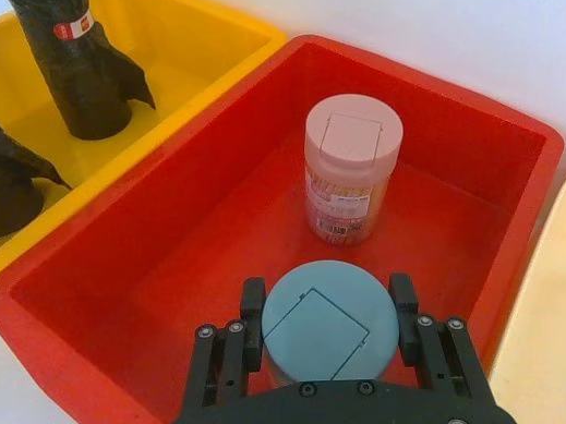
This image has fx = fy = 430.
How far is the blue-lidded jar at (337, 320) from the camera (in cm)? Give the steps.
Real size ≈ 4.5 cm
Opposite edges: (262, 320), (396, 320)
Size in pixels = 396 − 262 = 134 px
Distance from the camera = focal length × real size / size in pixels = 430 × 4.5 / 134 = 14.4 cm
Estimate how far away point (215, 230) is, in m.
0.269
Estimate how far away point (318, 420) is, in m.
0.096
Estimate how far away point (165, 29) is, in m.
0.343
